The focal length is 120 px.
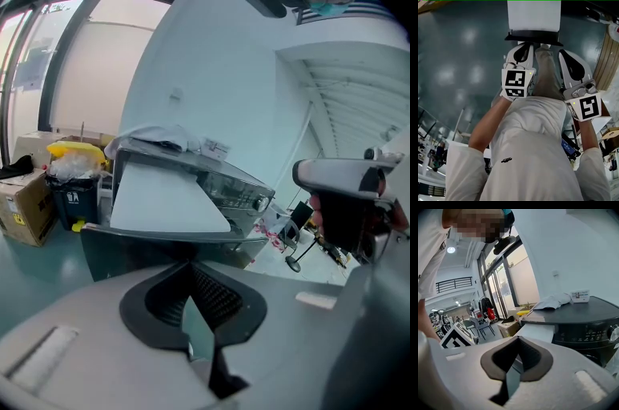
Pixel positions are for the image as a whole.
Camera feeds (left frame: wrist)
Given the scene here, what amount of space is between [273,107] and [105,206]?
2240 mm

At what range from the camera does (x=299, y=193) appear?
308.9 centimetres

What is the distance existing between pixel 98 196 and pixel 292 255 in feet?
10.581

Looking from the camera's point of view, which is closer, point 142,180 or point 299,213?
point 142,180

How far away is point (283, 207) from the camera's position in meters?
3.006

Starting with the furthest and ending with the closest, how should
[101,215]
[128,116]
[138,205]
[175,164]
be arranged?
[101,215]
[128,116]
[175,164]
[138,205]

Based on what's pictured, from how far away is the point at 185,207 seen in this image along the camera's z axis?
0.170 m

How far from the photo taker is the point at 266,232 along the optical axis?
1.326 meters

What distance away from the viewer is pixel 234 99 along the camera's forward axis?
92.5 centimetres

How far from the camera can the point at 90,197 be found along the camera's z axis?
0.603 metres

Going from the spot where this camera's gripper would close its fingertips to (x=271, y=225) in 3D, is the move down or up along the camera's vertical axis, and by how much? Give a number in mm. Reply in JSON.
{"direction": "down", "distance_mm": 225}

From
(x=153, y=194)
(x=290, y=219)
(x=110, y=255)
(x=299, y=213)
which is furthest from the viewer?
(x=299, y=213)

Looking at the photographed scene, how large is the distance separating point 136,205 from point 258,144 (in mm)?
1589

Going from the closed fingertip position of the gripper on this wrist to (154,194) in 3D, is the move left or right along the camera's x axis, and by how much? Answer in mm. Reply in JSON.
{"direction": "left", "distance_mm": 62}

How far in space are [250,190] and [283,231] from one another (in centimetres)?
206.6

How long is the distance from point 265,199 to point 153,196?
1.349 ft

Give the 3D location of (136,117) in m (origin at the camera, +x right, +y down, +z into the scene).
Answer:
(-0.496, -0.672, 0.702)

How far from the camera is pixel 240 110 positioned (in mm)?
1015

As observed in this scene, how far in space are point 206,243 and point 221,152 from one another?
54.1cm

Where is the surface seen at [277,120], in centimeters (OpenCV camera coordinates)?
(95.0, -105.3, 126.5)

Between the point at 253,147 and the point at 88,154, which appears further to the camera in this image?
the point at 253,147

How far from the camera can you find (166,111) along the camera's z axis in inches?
30.73

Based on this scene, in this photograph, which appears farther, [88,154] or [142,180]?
[88,154]

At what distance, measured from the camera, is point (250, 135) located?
1224 mm

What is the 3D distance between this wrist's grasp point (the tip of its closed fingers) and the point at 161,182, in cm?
14.4

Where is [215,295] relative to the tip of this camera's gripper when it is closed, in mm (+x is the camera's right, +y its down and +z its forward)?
(18, 12, -36)

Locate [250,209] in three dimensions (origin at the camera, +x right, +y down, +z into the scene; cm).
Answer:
(16.6, 1.6, 43.9)
